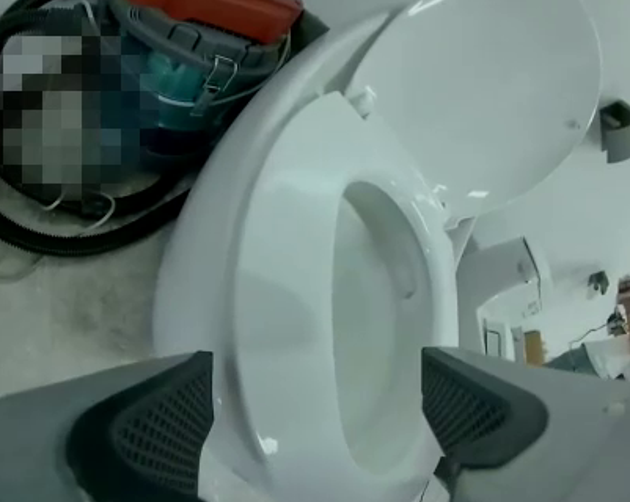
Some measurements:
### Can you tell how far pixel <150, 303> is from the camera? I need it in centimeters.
Roughly 44.5 cm from the viewpoint.

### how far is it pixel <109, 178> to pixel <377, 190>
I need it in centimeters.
About 51.3 cm apart.

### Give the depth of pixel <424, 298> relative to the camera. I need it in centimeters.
I'd say 33.1 cm.

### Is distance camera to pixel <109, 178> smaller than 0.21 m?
No.

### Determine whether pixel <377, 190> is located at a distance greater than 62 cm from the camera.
No.

